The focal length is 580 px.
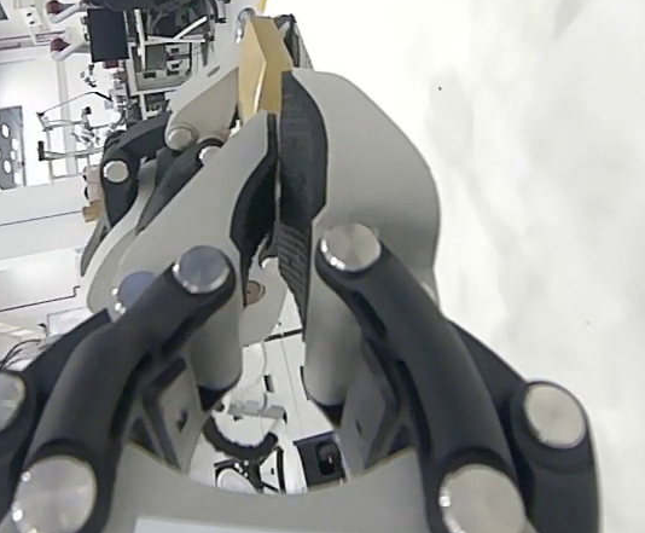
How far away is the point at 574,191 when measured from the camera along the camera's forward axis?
26.6 centimetres

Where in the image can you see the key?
[265, 65]

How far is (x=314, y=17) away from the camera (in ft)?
1.789

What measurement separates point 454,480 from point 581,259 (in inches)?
8.54

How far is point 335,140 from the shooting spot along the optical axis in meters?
0.118

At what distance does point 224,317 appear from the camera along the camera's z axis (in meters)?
0.103

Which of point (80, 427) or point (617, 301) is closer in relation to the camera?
point (80, 427)

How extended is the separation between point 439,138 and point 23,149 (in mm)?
7150

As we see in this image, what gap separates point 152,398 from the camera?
0.092 metres

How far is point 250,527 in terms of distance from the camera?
0.078 m

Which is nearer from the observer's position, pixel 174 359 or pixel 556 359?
pixel 174 359

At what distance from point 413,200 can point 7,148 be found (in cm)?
743.1

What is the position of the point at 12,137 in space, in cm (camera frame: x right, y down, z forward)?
(-366.8, -145.0, 643.5)

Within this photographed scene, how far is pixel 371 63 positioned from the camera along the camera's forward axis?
433 mm

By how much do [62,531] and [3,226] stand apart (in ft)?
19.391

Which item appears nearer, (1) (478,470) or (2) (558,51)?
(1) (478,470)

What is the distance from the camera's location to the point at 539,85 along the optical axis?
0.264m

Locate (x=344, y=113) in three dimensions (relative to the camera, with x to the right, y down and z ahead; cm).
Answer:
(0.5, -3.2, 12.3)
